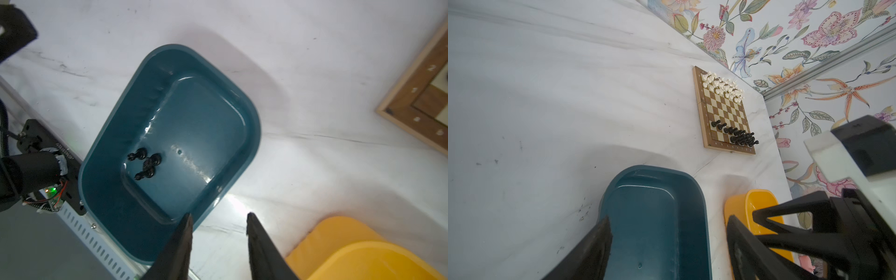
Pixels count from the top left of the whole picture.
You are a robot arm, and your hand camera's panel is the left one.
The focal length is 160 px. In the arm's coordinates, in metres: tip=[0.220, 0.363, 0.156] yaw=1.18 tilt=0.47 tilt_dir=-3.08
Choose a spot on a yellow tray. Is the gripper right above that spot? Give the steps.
Yellow tray: at (363, 254)
Spot straight below the gripper: (231, 178)
Gap right in the picture ≈ 0.165 m
Gap up in the picture ≈ -0.105 m
Picture right, in the arm's axes = (cos(yaw), sin(yaw)) = (cos(1.18), sin(1.18)) = (0.381, 0.925)
Picture up, in the arm's axes = (-sin(yaw), cos(yaw)) = (-0.925, 0.381)
Move = gap right * picture right + gap up * picture up = 0.165 * (0.381, 0.925) + (-0.105) * (-0.925, 0.381) = (0.160, 0.113) m
New position = tip + move = (0.220, 0.363) + (0.160, 0.113) = (0.380, 0.476) m
Length of the move = sqrt(0.160^2 + 0.113^2) = 0.196 m
Lined up (within 0.02 m)? 0.196 >= 0.02, so no
